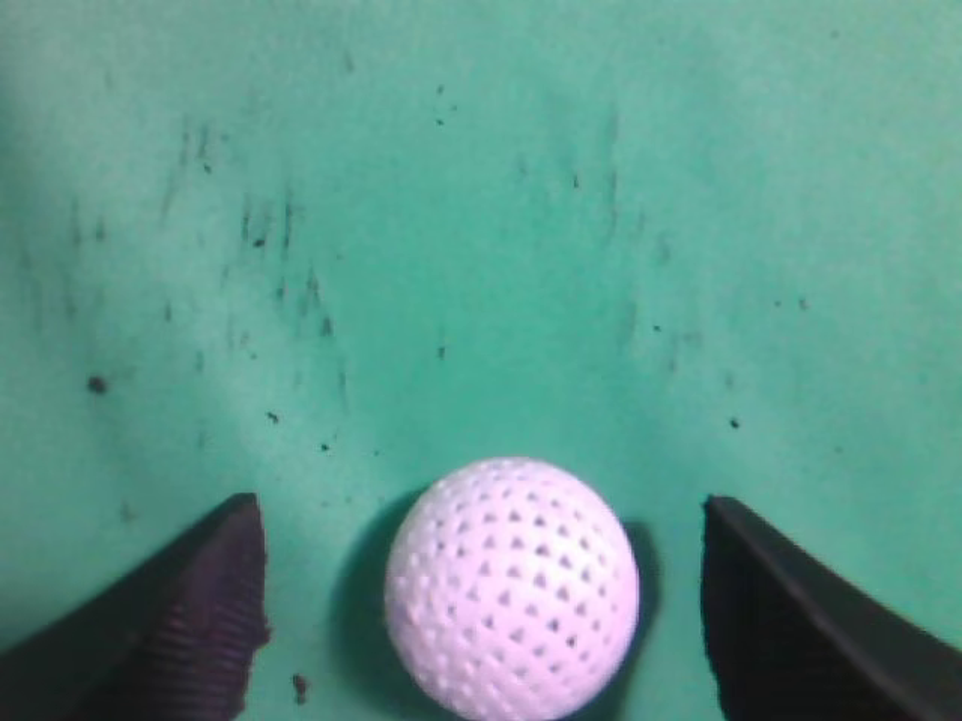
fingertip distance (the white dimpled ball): 23 mm
